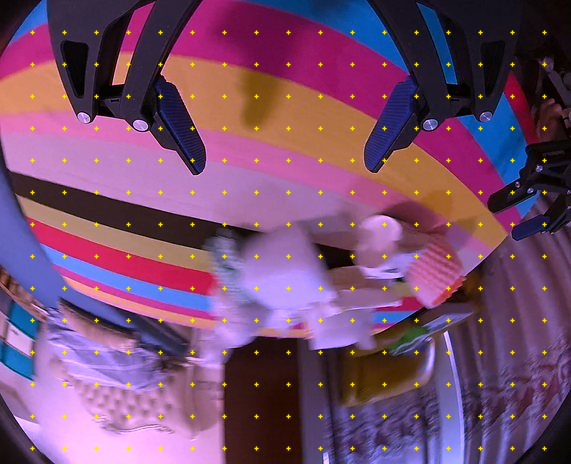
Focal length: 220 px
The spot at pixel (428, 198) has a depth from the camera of 18 cm.
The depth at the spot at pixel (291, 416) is 53 cm.
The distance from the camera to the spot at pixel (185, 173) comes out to 15 cm.
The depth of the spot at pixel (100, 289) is 29 cm.
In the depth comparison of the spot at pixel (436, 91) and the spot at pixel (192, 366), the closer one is the spot at pixel (436, 91).
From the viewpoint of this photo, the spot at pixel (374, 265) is 18 cm away.
